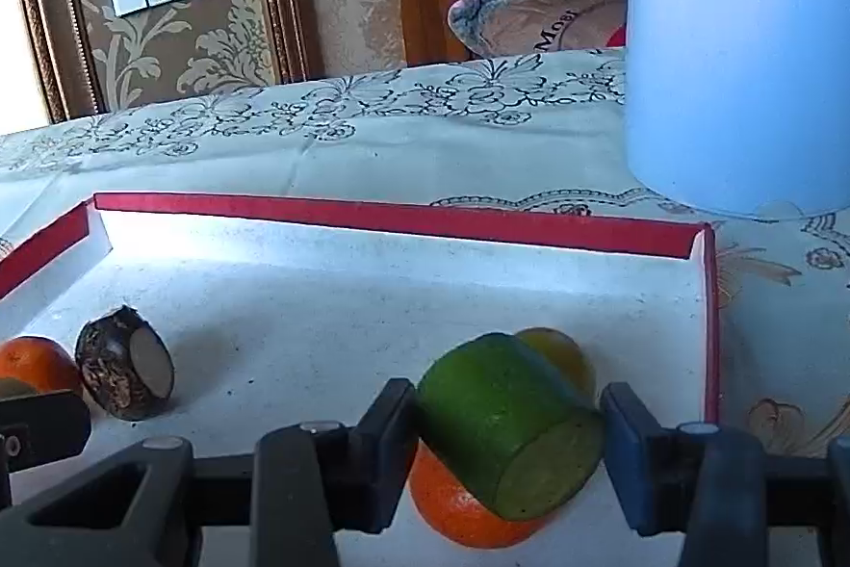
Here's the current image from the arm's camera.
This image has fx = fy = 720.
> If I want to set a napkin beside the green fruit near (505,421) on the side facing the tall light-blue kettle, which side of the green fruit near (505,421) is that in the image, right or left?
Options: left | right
right
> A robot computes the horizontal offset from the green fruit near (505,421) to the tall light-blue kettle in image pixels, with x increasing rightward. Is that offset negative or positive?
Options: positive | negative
positive
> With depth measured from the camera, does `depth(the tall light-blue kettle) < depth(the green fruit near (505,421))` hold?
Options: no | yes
no
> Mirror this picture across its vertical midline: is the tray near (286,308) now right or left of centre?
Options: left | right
right
